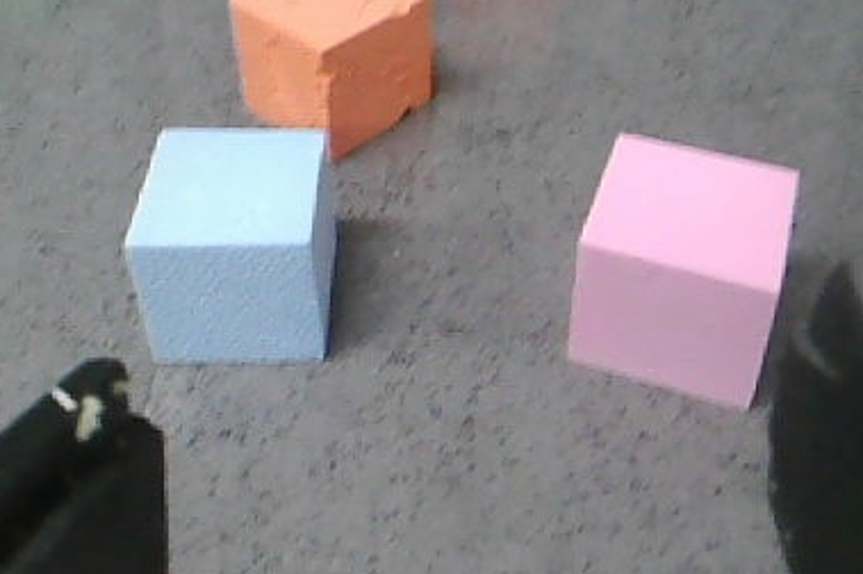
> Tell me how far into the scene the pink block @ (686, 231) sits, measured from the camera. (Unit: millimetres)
357
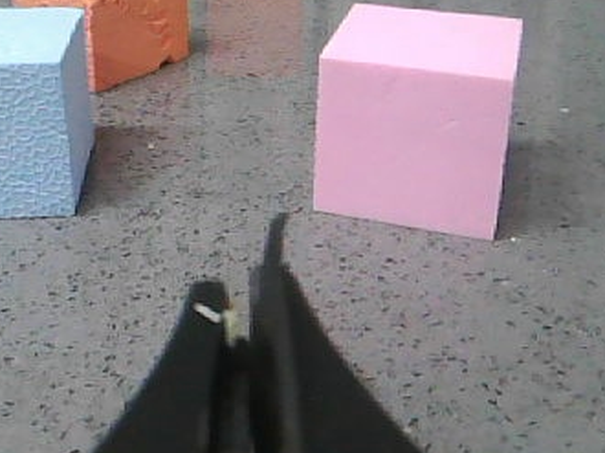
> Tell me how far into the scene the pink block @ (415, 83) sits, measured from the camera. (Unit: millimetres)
290
